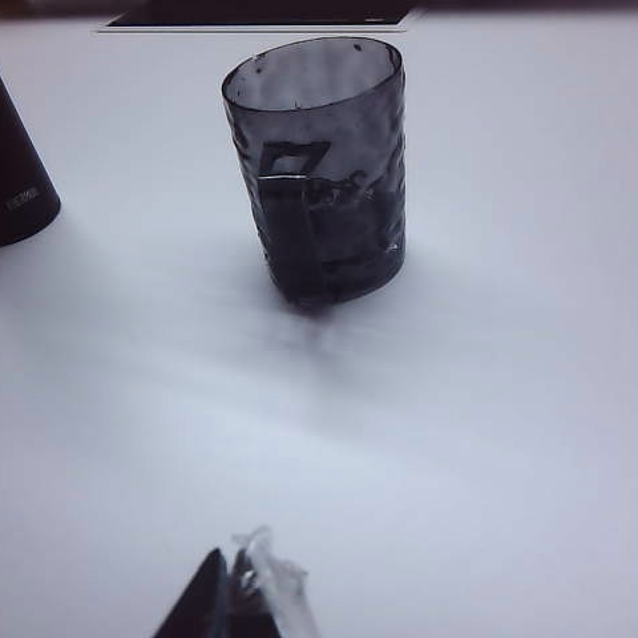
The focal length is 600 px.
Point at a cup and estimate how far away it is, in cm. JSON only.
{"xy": [322, 162], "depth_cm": 23.9}
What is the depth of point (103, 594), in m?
0.20
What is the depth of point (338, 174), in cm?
24.5
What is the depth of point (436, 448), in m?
0.22
